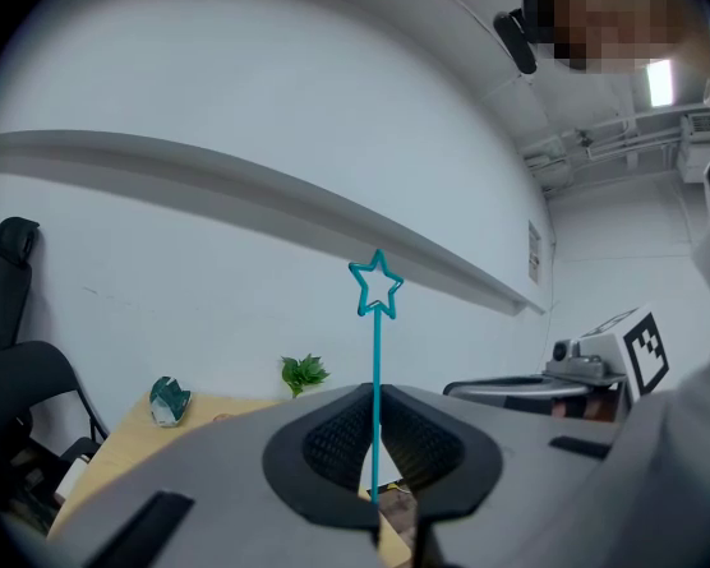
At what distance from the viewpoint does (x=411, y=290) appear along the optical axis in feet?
3.095

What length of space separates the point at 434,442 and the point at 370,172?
30.67 inches

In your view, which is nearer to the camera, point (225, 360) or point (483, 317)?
point (225, 360)

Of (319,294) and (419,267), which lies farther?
(419,267)

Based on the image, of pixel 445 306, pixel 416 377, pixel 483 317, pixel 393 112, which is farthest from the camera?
pixel 483 317

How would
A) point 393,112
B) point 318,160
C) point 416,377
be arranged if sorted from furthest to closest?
point 416,377 → point 393,112 → point 318,160

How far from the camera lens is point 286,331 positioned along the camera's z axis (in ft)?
2.276

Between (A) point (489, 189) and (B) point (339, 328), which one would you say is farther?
(A) point (489, 189)

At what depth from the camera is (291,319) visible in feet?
2.307

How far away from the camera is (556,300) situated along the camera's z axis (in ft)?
5.219

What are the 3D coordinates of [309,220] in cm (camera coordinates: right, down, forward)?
(-18.0, -25.0, 73.7)

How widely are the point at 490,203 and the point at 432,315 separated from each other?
87.9 centimetres

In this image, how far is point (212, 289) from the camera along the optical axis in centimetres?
59.2

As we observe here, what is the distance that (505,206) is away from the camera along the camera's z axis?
117.1cm

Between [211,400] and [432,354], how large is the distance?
1.050 m

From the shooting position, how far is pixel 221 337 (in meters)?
0.599

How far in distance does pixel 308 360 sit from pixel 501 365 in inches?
67.80

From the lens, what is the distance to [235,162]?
506mm

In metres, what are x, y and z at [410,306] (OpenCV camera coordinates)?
(0.279, 0.116, 0.936)

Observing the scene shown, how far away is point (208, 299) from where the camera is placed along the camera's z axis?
1.924 feet

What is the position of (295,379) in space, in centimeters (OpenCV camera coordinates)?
(-21.9, 34.2, 64.4)

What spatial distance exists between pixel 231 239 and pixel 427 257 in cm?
90.1

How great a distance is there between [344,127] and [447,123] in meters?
0.789
